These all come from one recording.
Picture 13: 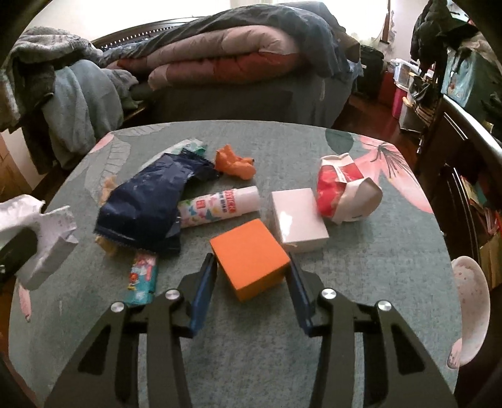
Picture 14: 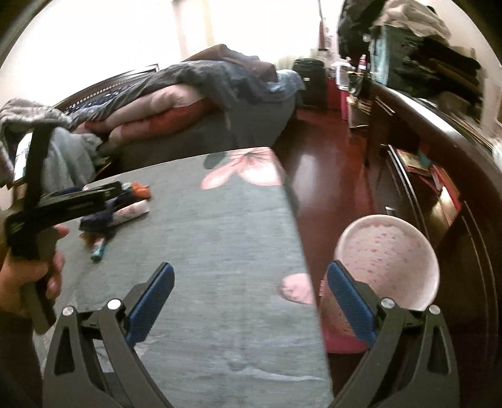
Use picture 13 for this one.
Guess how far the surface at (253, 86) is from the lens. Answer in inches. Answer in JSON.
{"estimate_in": 16.2}
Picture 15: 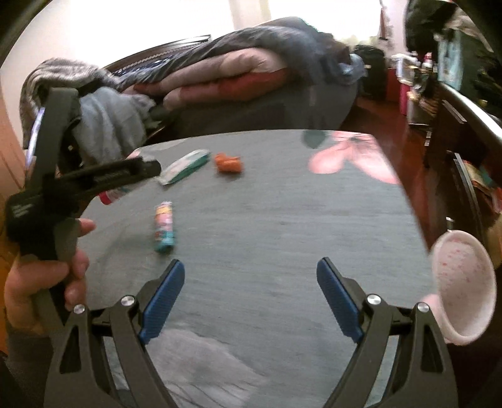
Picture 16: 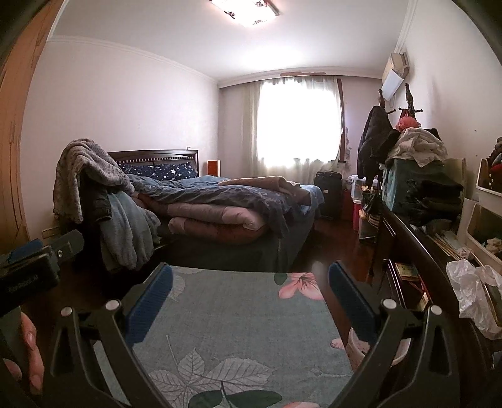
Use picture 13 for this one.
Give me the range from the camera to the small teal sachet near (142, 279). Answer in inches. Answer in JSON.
{"estimate_in": 4.7}
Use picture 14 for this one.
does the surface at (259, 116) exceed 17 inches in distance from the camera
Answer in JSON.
{"estimate": true}
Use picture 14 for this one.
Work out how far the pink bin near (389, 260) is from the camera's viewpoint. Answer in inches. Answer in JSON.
{"estimate_in": 14.4}
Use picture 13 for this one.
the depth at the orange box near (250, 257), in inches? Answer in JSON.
{"estimate_in": 4.1}
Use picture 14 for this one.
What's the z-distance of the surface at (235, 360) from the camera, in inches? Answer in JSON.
{"estimate_in": 5.1}
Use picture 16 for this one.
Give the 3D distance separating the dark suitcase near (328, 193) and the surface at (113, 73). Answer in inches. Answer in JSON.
{"estimate_in": 137.6}
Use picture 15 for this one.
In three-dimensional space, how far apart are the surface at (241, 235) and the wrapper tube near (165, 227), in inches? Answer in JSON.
{"estimate_in": 3.7}
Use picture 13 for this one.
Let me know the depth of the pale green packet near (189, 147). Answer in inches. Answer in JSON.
{"estimate_in": 8.6}
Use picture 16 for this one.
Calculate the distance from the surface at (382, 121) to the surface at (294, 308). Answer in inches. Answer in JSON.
{"estimate_in": 69.2}
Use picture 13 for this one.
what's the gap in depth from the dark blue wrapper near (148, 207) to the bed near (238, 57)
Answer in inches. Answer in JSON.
{"estimate_in": 9.7}
